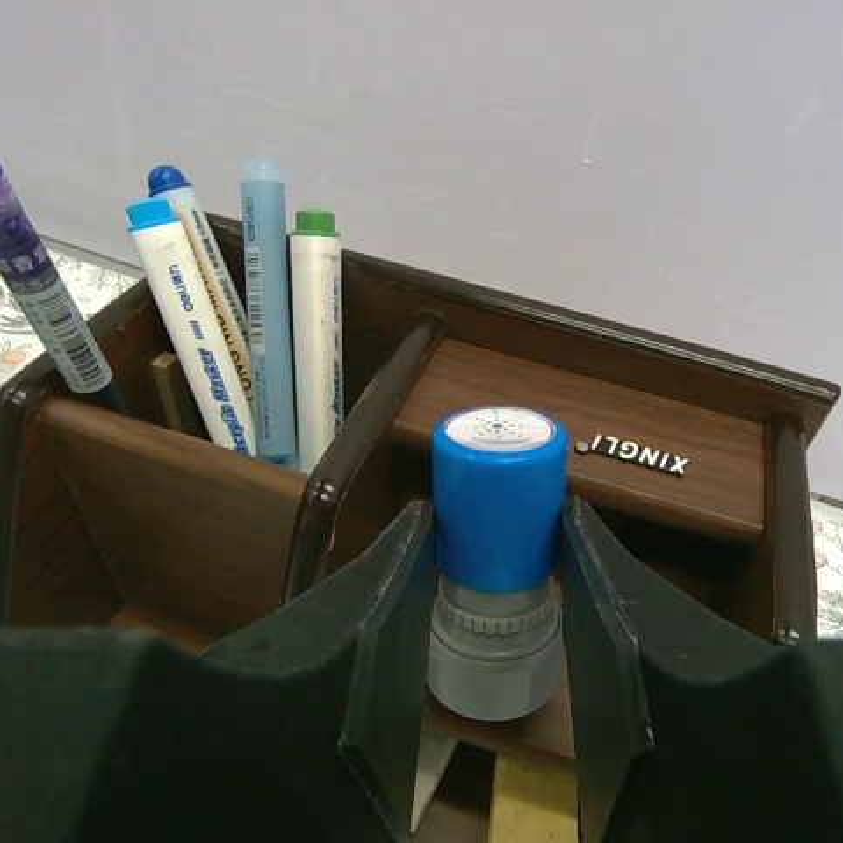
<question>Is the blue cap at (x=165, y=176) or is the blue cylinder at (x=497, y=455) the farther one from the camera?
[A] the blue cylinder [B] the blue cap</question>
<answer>B</answer>
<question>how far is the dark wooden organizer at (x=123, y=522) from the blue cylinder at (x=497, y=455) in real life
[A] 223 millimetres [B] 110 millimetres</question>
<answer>B</answer>
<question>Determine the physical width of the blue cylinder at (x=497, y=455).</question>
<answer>26 millimetres</answer>
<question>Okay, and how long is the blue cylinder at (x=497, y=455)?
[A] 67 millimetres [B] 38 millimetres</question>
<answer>B</answer>
